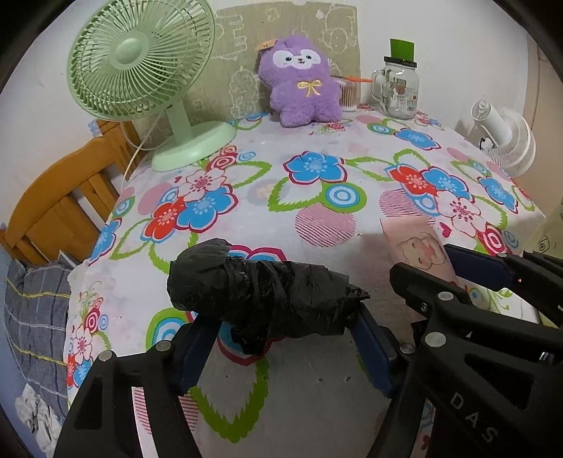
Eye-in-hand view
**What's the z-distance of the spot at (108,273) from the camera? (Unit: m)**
That's 0.184 m.

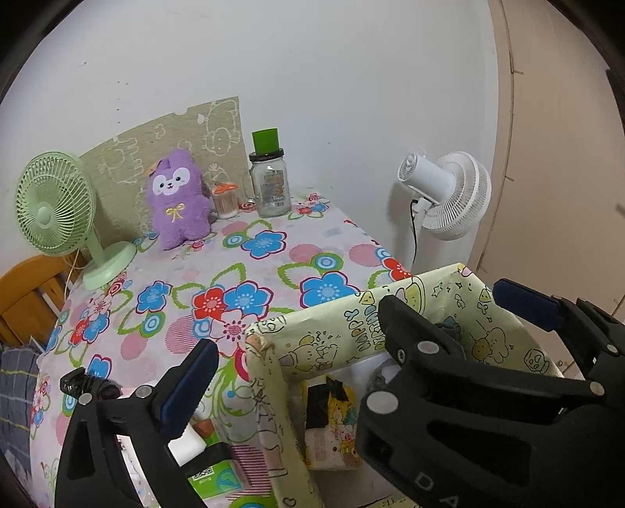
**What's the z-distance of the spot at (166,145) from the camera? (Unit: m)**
That's 0.431 m.

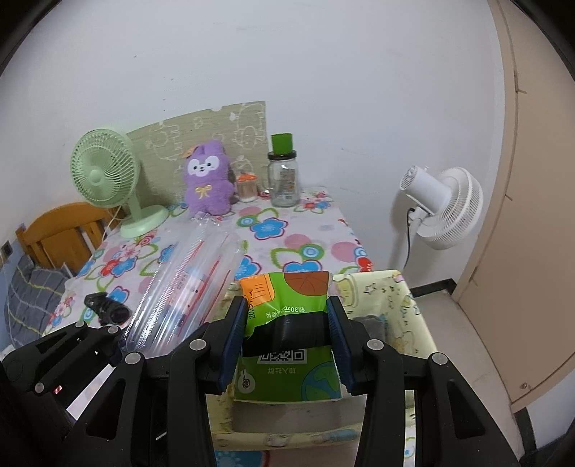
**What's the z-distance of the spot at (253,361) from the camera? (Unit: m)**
That's 0.093 m.

